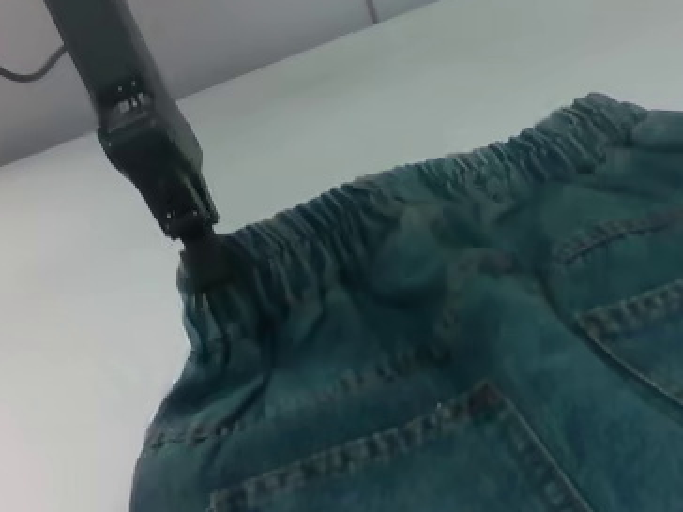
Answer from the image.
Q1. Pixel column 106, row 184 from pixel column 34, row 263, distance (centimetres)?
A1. 9.2 centimetres

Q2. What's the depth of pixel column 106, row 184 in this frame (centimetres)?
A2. 75.5 centimetres

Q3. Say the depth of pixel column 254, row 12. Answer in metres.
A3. 0.835 metres

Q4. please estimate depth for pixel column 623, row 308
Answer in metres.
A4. 0.426 metres

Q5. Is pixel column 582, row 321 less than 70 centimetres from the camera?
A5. yes

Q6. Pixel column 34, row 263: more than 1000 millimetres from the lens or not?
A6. no

